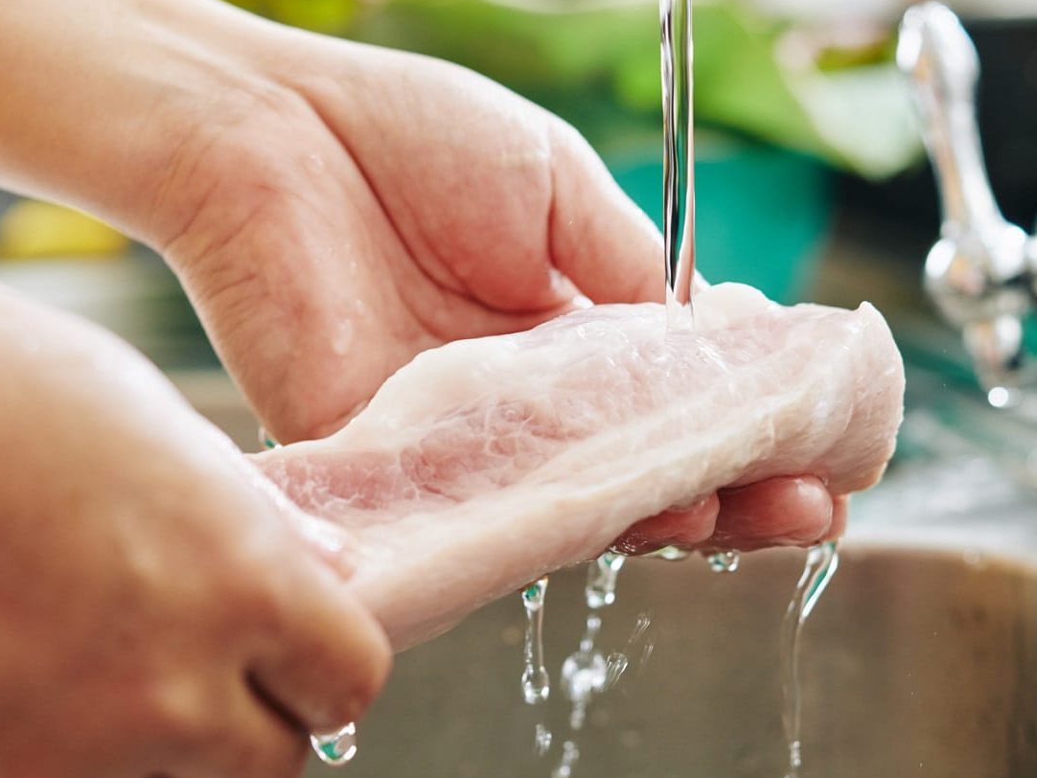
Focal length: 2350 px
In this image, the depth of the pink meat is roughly 529 mm.
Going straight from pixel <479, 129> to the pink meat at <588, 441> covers 162 mm.
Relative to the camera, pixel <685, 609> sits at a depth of 699 mm.
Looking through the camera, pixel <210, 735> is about 441 mm away.
